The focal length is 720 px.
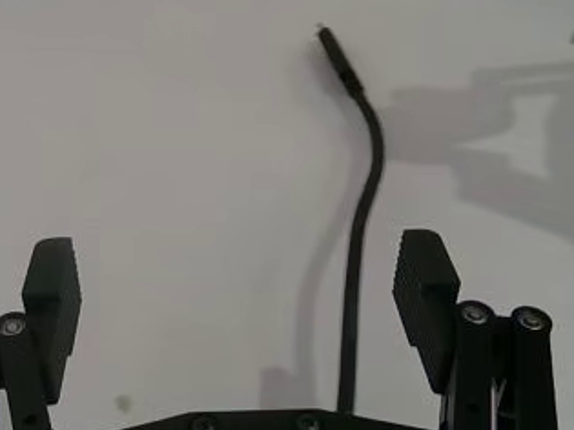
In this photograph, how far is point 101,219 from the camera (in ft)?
0.917

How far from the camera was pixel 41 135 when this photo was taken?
1.020 feet

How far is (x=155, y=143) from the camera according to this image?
305 mm

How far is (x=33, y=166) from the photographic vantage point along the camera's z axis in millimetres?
299

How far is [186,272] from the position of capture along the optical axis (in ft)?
0.862

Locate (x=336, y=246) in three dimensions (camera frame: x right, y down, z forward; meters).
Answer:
(0.017, 0.012, 0.266)

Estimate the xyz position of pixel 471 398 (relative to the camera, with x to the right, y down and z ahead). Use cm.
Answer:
(3.4, 3.4, 13.6)

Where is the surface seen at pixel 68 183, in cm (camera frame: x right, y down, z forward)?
(-9.1, -1.3, 29.2)

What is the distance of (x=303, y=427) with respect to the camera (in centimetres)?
11.7

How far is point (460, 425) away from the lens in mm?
132

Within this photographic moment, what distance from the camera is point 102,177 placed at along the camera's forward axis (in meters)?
0.293

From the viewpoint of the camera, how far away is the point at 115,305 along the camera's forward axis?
0.839 ft
